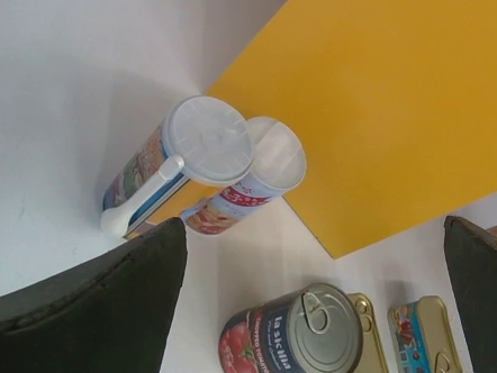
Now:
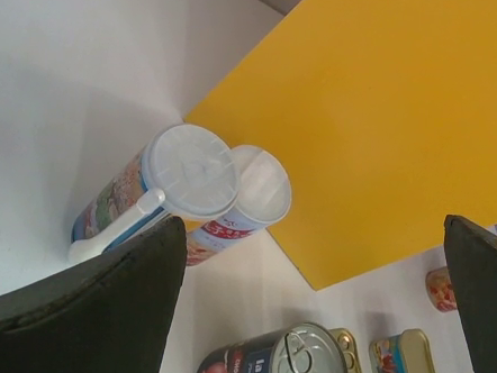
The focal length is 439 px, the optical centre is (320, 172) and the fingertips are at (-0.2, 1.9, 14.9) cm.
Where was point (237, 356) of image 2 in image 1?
[258, 315]
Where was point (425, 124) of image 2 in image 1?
[435, 93]
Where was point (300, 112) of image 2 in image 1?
[313, 84]
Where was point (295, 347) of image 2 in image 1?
[311, 306]
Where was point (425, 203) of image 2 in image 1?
[437, 172]
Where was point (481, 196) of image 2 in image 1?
[492, 163]
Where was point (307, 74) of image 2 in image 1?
[317, 46]
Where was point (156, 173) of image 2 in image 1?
[176, 141]
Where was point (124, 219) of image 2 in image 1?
[148, 186]
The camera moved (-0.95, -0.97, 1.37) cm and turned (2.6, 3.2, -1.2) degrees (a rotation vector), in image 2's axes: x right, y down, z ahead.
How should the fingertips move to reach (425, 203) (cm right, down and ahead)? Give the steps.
In image 1: (437, 172)
Lens distortion: small
With the camera's turn undone = (437, 172) rotated by (-2.6, -3.2, 1.2) degrees = (411, 194)
Disparity in x = 411 - 425 = -14 px
Pixels from centre = 411 - 320 = 91 px
Depth = (focal length * move right - pixels from centre * move ahead) / disparity = (439 * (-0.95) - 91 * 1.37) / (-14) = (-417.05 - 124.67) / (-14) = -541.72 / (-14) = 38.7 cm
Right of the camera = (x - centre x) * depth / focal length = (425 - 320) * 38.7 / 439 = 9.3 cm
Down from the camera = (y - centre y) * depth / focal length = (203 - 172) * 38.7 / 439 = 2.7 cm
Offset = (right, down, depth) - fingertips = (9.3, 2.7, 38.7) - (-0.2, 1.9, 14.9) = (9.5, 0.8, 23.8) cm
Between the fingers? no
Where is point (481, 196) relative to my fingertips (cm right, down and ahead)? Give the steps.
In image 1: (492, 163)
Lens distortion: small
With the camera's turn undone = (492, 163) rotated by (-2.6, -3.2, 1.2) degrees = (464, 186)
Disparity in x = 464 - 481 = -17 px
Pixels from centre = 464 - 320 = 144 px
Depth = (focal length * move right - pixels from centre * move ahead) / disparity = (439 * (-0.95) - 144 * 1.37) / (-17) = (-417.05 - 197.28) / (-17) = -614.33 / (-17) = 36.1 cm
Right of the camera = (x - centre x) * depth / focal length = (481 - 320) * 36.1 / 439 = 13.2 cm
Down from the camera = (y - centre y) * depth / focal length = (196 - 172) * 36.1 / 439 = 2.0 cm
Offset = (right, down, depth) - fingertips = (13.2, 2.0, 36.1) - (-0.2, 1.9, 14.9) = (13.4, 0.1, 21.2) cm
Between the fingers? no
